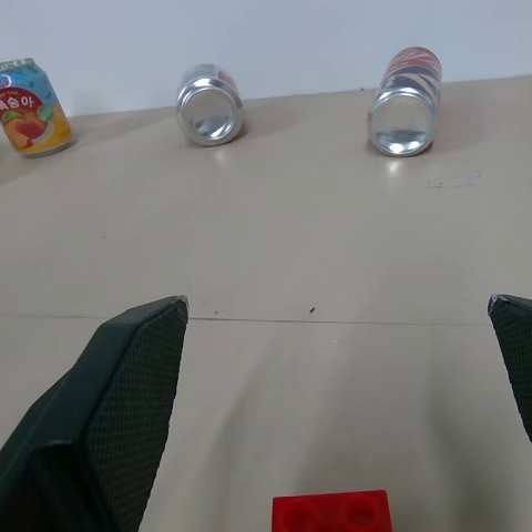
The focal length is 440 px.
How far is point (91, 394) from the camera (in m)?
0.062
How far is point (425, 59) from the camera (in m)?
0.384
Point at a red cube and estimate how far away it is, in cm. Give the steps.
Location: (329, 513)
Edges: (272, 510), (389, 510)
Span in pixels = 389 − 272 = 117 px
Real span ≈ 3.0 cm
Depth = focal length × real span ÷ span in pixels = 440 × 3.0 ÷ 117 = 11.3 cm
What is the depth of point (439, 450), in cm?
14.5
